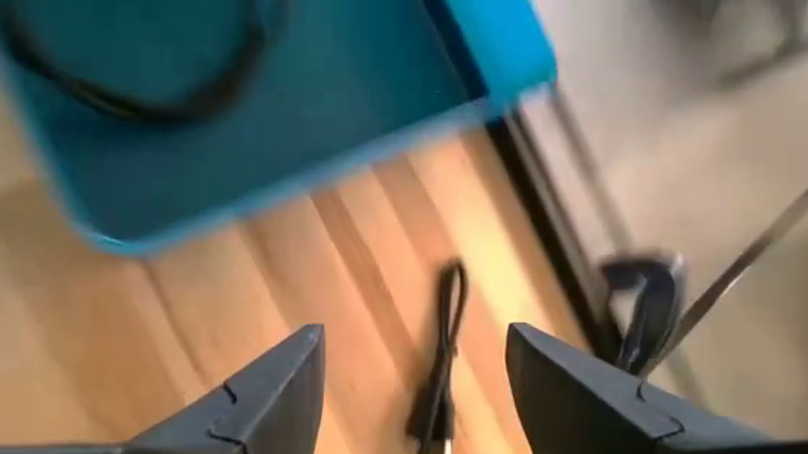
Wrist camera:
- How far forward, along the gripper's axis, is the blue bin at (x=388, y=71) from the tips of the jaws, in mm?
- 212 millimeters
- What two moves in the plane normal to the approach direction would put the TCP in line with the blue bin, in mm?
- Left by 6 millimeters and up by 63 millimeters
